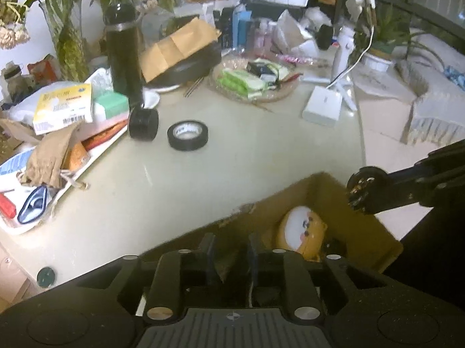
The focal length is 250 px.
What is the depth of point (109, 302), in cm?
5.9
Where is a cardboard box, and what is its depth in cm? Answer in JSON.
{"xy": [371, 247], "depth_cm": 24.0}
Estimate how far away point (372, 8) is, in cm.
40.2
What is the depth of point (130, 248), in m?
0.285
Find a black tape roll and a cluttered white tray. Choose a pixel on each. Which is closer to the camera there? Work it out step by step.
Black tape roll: pixel (187, 135), depth ≈ 44.4 cm
Cluttered white tray: pixel (96, 153), depth ≈ 37.1 cm
Depths: 37.1 < 44.4
Closer: cluttered white tray
